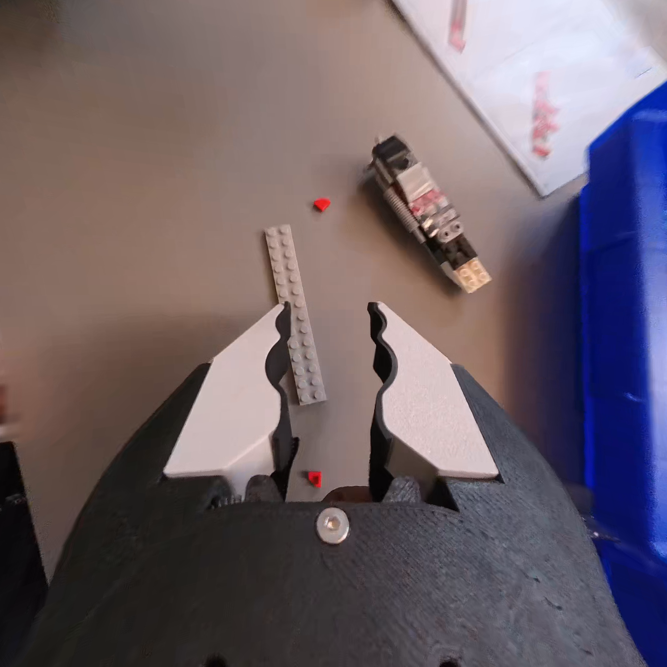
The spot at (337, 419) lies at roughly 168mm from the camera.
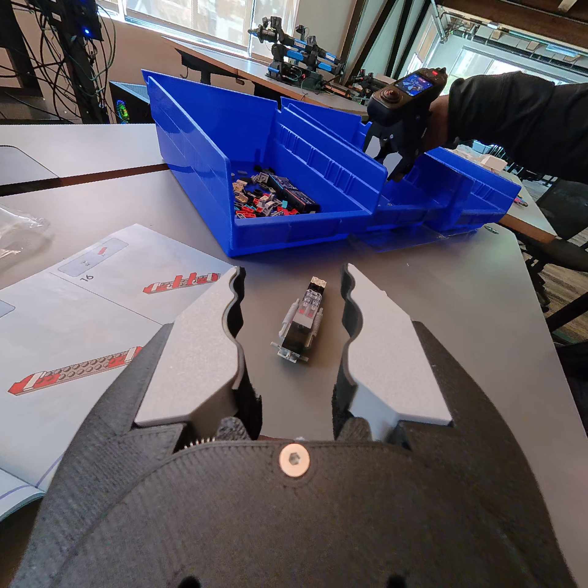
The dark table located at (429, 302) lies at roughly 313mm from the camera.
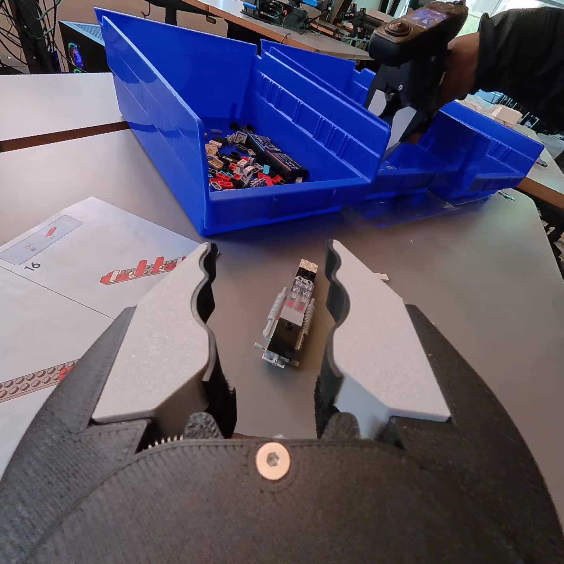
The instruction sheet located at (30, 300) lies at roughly 168mm from the camera.
